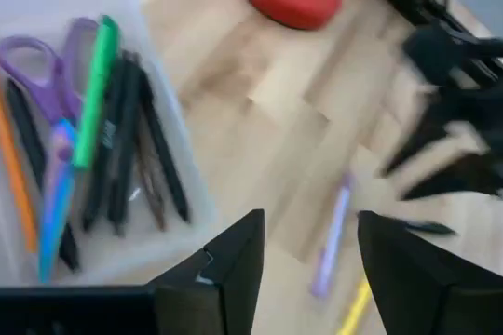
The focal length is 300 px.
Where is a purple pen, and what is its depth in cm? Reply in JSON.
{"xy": [320, 285], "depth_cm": 26.9}
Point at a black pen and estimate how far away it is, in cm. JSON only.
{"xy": [169, 170], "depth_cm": 23.7}
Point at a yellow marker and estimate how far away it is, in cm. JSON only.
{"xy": [360, 302], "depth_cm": 27.7}
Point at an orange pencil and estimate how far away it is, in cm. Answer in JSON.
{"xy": [4, 129], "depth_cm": 19.9}
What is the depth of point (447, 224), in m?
0.370
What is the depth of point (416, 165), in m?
0.385
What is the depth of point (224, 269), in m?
0.064
